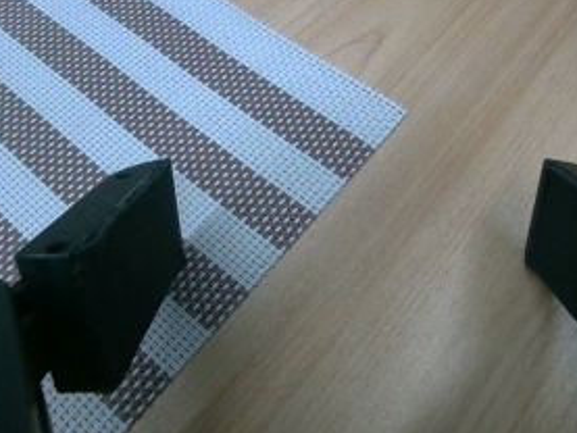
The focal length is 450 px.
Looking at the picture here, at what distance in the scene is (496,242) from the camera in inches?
3.95

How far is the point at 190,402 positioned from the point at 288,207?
46 millimetres

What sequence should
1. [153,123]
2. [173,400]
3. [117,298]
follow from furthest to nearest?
[153,123]
[173,400]
[117,298]

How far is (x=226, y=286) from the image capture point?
101 mm

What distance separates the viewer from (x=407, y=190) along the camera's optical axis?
0.351ft

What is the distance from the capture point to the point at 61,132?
0.120 m

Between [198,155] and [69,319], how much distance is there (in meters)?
0.058

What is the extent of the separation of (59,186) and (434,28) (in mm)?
109

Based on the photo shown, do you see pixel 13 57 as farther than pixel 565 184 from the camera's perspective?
Yes

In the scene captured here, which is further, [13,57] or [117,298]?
[13,57]

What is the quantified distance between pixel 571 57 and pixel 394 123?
0.056 meters

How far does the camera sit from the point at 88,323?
0.066 metres

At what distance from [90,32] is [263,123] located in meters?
0.061

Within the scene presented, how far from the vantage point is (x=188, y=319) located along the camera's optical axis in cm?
9.9

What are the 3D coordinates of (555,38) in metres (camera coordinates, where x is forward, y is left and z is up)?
(0.121, -0.076, 0.051)

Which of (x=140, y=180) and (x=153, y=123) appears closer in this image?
(x=140, y=180)

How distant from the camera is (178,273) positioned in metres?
0.100

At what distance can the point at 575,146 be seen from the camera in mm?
108

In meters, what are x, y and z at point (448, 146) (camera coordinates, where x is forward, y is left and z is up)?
(0.111, -0.041, 0.018)

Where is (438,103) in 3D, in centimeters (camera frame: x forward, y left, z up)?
(11.6, -4.0, 3.0)

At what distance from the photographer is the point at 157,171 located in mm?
86

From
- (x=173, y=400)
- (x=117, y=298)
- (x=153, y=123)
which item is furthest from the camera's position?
(x=153, y=123)
